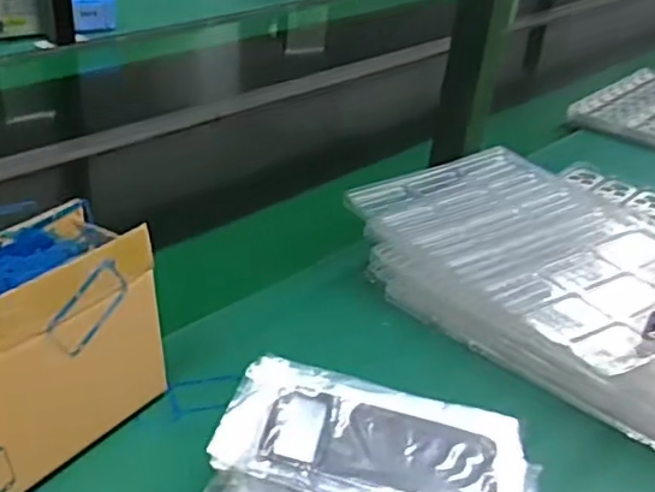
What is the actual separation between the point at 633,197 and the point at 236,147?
5.954 ft

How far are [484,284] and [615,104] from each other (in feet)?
2.239

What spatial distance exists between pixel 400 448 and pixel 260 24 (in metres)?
1.556

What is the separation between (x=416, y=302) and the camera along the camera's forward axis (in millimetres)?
681

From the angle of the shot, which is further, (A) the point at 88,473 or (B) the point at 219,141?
(B) the point at 219,141

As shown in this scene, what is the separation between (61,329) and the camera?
1.481 feet

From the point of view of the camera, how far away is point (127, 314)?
0.498 meters

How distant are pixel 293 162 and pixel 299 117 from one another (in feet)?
0.550

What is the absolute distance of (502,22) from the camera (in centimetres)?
72.4

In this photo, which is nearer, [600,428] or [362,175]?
[600,428]

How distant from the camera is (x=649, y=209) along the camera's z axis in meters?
0.905

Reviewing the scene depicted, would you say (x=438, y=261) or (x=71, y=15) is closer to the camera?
(x=438, y=261)

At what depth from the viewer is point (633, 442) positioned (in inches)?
22.72

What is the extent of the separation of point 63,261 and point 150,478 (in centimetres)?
16.5

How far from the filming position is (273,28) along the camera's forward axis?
6.231ft

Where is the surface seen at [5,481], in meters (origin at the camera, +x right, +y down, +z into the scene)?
(-0.209, 0.153, 0.441)

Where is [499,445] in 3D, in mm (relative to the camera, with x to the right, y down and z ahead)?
(120, 140, 510)

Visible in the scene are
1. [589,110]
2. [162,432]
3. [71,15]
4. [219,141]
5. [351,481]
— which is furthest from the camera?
[219,141]

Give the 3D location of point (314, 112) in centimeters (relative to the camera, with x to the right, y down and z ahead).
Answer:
(-4.7, -44.2, 241.1)

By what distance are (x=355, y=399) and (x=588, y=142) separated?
75.2cm

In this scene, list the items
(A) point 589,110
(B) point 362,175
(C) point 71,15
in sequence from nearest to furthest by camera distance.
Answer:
(B) point 362,175
(A) point 589,110
(C) point 71,15

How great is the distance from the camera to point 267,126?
2.527 metres

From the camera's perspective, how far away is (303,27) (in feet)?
6.284
